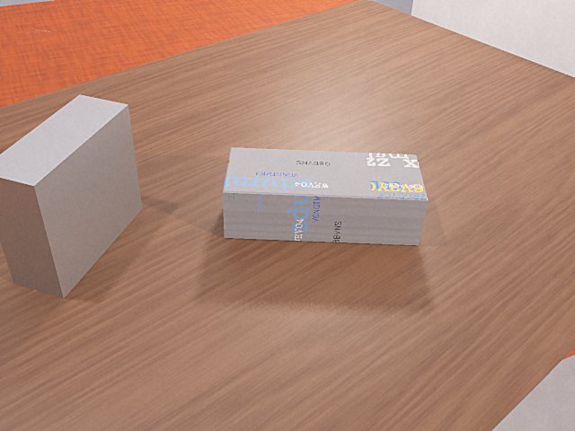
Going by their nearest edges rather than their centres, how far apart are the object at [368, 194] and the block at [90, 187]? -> ~51mm
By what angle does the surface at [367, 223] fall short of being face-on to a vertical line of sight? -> ~90°
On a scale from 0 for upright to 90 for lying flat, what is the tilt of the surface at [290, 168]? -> ~90°
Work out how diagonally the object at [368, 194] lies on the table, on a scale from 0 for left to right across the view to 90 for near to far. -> ~1°
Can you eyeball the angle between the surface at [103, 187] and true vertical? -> ~0°
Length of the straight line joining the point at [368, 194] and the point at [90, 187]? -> ~145mm
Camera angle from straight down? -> ~52°
